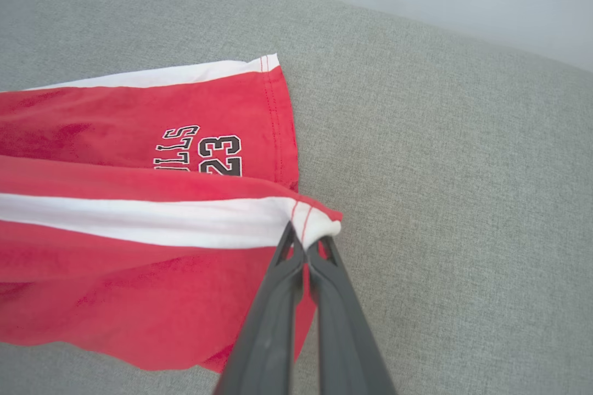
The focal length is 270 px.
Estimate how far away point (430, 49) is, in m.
0.26
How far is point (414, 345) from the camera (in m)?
0.18
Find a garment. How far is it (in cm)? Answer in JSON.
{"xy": [121, 281], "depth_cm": 17.5}
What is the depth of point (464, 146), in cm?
22.1
